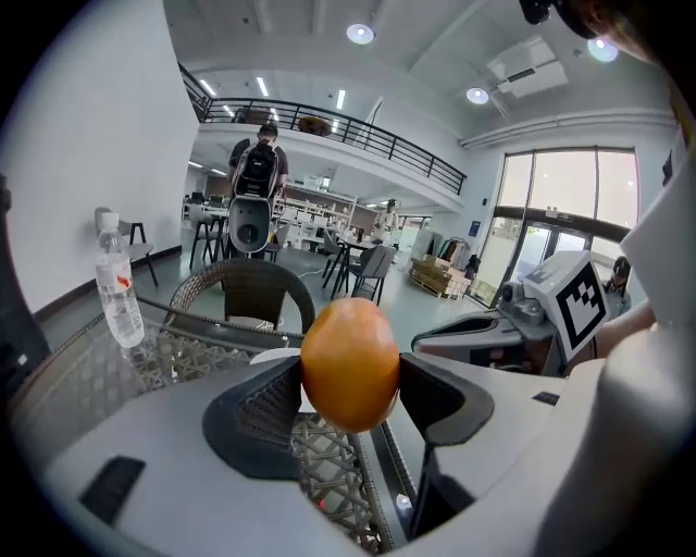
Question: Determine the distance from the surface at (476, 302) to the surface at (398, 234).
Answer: roughly 383 cm

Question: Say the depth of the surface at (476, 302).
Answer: roughly 346 cm

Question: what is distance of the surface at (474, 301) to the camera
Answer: roughly 351 cm

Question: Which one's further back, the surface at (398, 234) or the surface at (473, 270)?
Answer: the surface at (398, 234)

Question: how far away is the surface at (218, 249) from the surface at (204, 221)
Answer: roughly 37 cm

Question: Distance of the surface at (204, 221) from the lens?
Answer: roughly 149 cm

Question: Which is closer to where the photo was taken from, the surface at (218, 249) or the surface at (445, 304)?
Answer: the surface at (218, 249)

